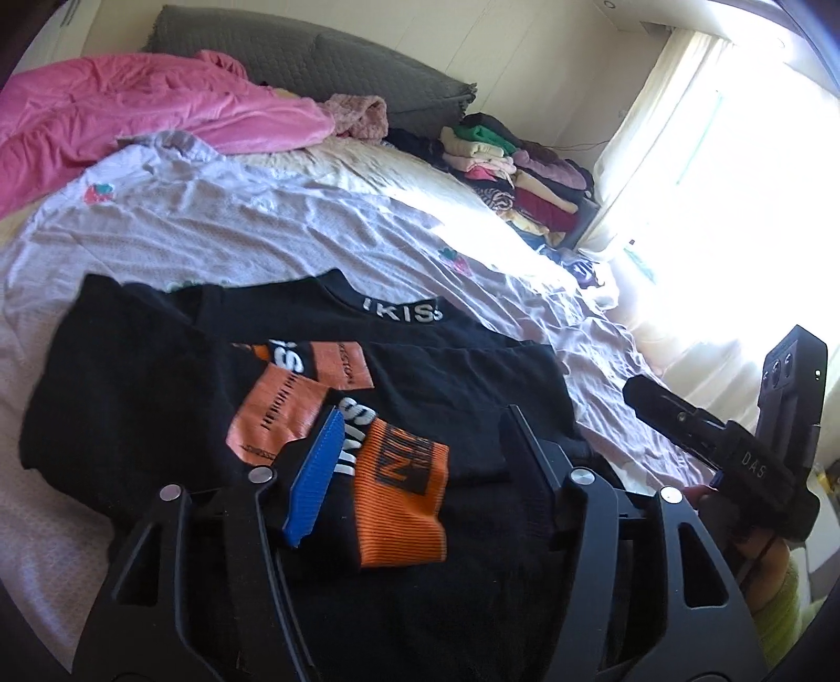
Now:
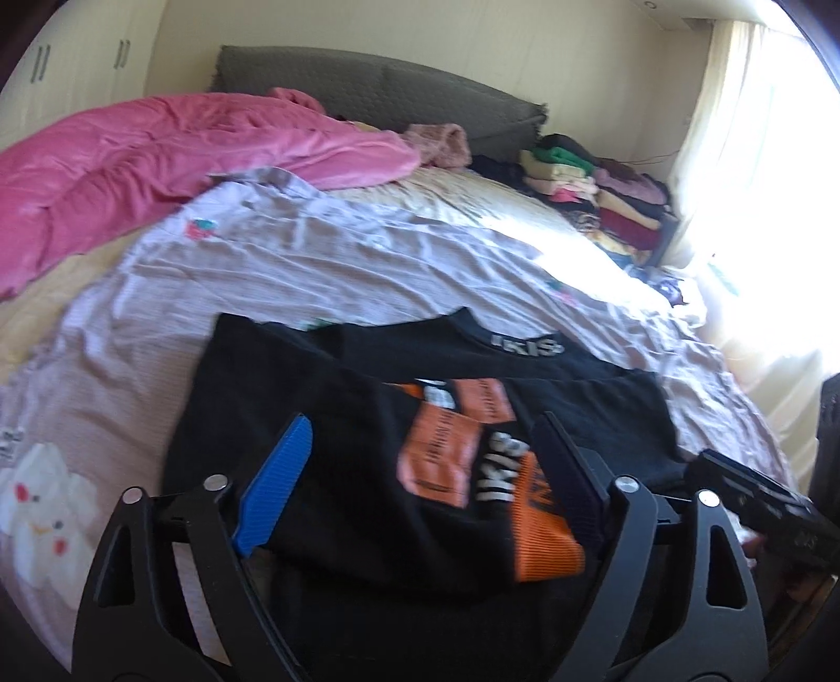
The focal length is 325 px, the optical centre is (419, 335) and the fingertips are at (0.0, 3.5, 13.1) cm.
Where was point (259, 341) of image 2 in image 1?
[117, 301]
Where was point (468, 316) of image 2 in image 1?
[340, 278]
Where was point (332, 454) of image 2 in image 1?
[164, 414]
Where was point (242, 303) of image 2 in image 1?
[117, 266]
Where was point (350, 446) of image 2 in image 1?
[185, 408]
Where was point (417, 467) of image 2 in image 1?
[248, 432]
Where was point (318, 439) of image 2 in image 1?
[156, 401]
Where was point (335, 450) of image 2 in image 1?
[167, 411]
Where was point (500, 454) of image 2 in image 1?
[346, 422]
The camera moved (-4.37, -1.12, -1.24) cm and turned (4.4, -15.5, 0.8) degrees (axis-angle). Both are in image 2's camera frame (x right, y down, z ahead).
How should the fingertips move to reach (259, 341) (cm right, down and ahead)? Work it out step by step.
In image 1: (117, 301)
Lens distortion: too large to triangulate
Depth ≈ 21.2 cm
Right of the camera ≈ -11.5 cm
Down from the camera ≈ 0.5 cm
From the fingertips = (right, down, depth) - fingertips = (-11.5, 0.5, 21.2) - (0.0, 3.5, 13.1) = (-11.5, -3.0, 8.1) cm
Between the fingers? no
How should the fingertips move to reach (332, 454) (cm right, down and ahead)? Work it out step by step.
In image 1: (164, 414)
Lens distortion: too large to triangulate
Depth ≈ 16.7 cm
Right of the camera ≈ -4.8 cm
Down from the camera ≈ 6.6 cm
From the fingertips = (right, down, depth) - fingertips = (-4.8, 6.6, 16.7) - (0.0, 3.5, 13.1) = (-4.8, 3.1, 3.6) cm
Between the fingers? no
